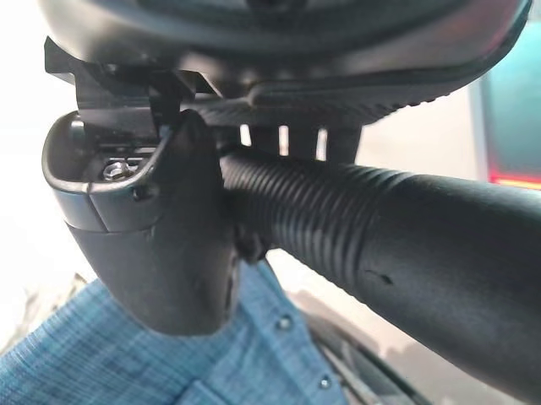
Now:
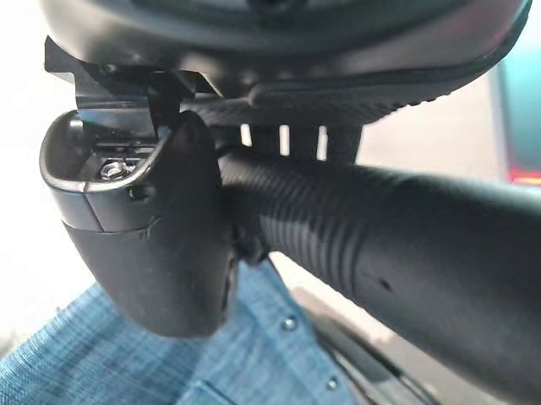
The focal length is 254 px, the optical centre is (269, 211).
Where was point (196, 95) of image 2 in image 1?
on the gripper
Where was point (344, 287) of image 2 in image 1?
on the gripper
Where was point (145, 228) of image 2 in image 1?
on the gripper
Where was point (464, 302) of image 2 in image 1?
on the gripper
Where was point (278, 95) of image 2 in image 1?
on the gripper
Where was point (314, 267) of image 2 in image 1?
on the gripper
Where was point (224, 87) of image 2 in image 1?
on the gripper
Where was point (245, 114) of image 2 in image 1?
on the gripper
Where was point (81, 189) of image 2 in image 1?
moved
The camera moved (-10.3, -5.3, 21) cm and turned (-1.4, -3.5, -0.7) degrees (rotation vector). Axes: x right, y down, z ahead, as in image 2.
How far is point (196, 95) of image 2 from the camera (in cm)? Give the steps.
Same point in image 1: it moves with the camera, so can't triangulate
Estimated depth ≈ 7.0 cm
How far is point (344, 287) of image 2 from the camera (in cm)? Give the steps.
Same point in image 1: it moves with the camera, so can't triangulate
Estimated depth ≈ 6.1 cm
